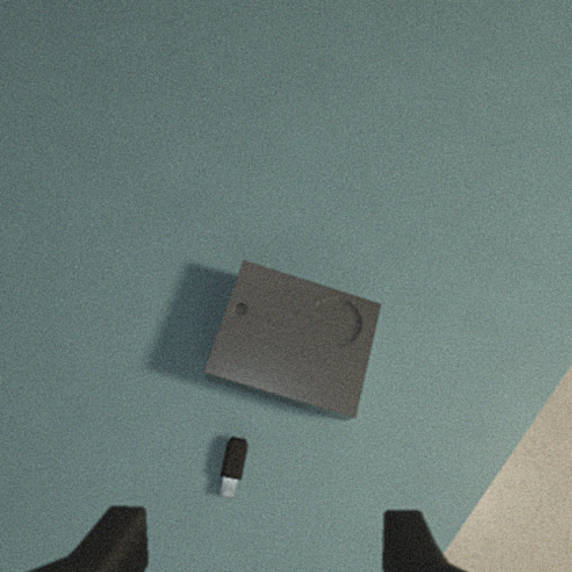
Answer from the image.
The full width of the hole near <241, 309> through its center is 1.2cm.
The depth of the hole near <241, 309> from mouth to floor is 0.7cm.
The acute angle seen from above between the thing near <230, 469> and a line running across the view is 79 degrees.
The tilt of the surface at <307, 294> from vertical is 90 degrees.
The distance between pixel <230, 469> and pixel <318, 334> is 13.7cm.
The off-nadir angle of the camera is 23 degrees.
